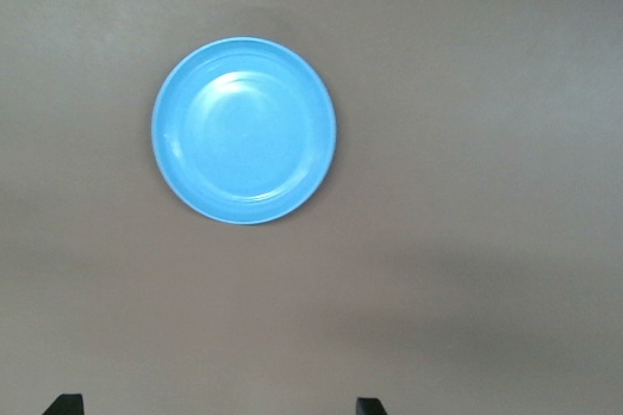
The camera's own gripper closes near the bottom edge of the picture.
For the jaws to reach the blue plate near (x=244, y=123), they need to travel 0.1 inches to the right, 5.7 inches up and 14.7 inches forward.
